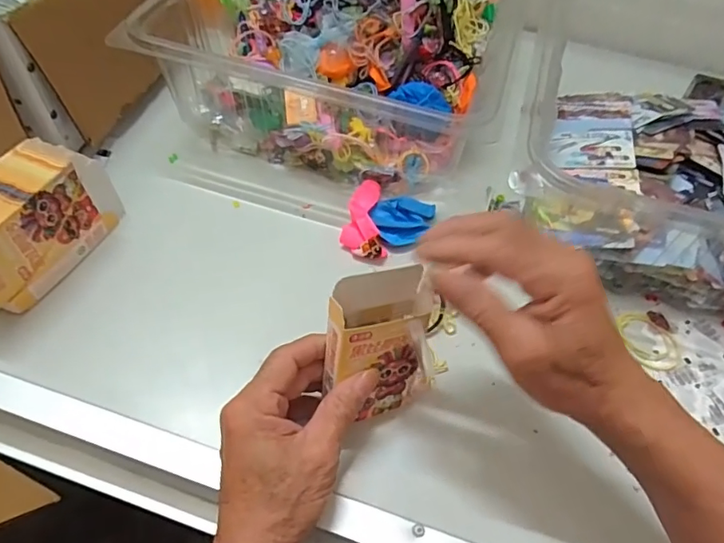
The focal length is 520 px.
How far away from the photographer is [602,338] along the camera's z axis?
0.878 ft

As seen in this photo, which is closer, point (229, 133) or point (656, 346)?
point (656, 346)

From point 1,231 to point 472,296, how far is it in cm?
34.2

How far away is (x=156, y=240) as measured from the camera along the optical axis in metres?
0.499

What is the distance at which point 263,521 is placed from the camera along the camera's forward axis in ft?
0.955

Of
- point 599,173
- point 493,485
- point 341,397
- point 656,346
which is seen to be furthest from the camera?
point 599,173

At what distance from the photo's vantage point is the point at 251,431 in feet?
0.988

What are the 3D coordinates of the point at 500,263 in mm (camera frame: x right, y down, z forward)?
(73, -4, 271)

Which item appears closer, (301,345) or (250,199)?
(301,345)

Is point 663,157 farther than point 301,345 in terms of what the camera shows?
Yes

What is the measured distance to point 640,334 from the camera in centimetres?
45.4

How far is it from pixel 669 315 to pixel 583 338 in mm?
270

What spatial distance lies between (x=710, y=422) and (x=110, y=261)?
52.9cm

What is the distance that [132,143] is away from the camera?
561mm

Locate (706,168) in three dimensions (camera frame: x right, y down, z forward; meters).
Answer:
(0.356, -0.106, 0.525)

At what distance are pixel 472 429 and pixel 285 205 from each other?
0.278 metres

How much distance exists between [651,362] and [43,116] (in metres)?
0.596

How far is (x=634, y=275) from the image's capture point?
0.456m

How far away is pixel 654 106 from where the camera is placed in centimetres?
58.3

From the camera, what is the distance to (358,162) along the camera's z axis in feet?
1.735

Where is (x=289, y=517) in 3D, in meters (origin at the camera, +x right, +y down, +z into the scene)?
(-0.041, 0.140, 0.297)

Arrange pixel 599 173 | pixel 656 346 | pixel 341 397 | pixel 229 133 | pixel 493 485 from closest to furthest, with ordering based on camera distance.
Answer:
pixel 341 397 → pixel 493 485 → pixel 656 346 → pixel 599 173 → pixel 229 133
